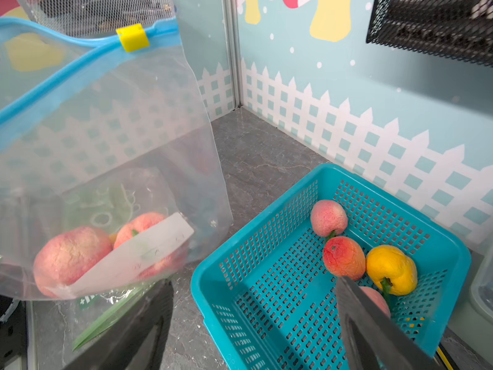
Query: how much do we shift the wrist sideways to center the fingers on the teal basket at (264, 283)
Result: It's 2.0 centimetres to the right.
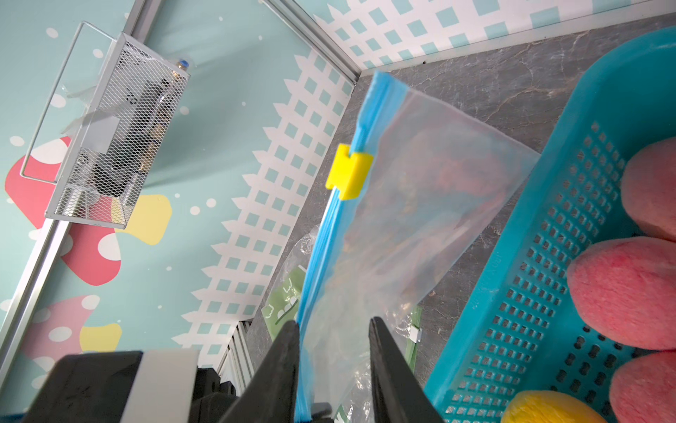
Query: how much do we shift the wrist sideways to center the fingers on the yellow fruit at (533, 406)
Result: It's 14.3 centimetres to the right.
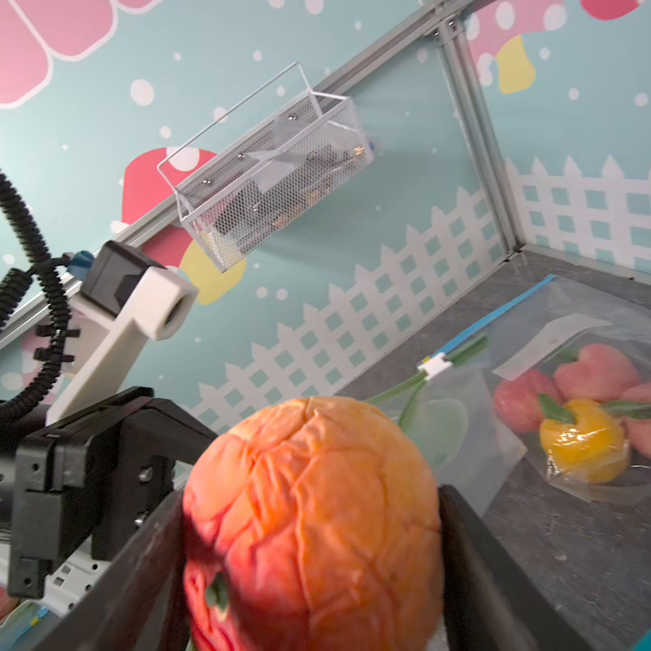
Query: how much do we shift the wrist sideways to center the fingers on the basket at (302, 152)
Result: It's 1.4 centimetres to the left.
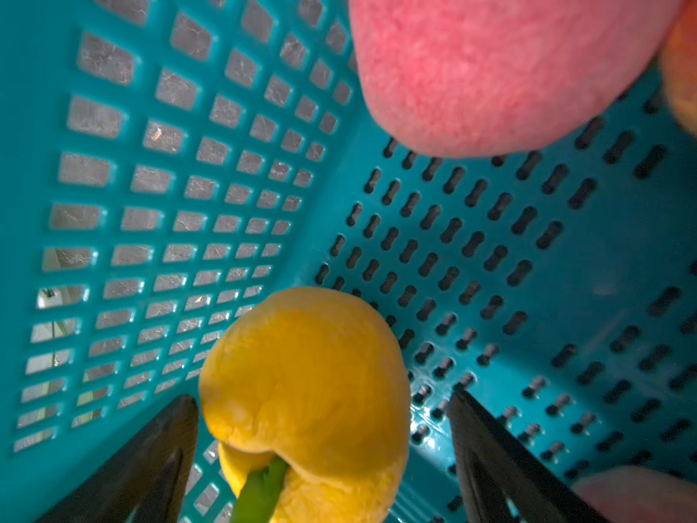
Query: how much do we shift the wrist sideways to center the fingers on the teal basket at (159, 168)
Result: It's 4.0 centimetres to the left.
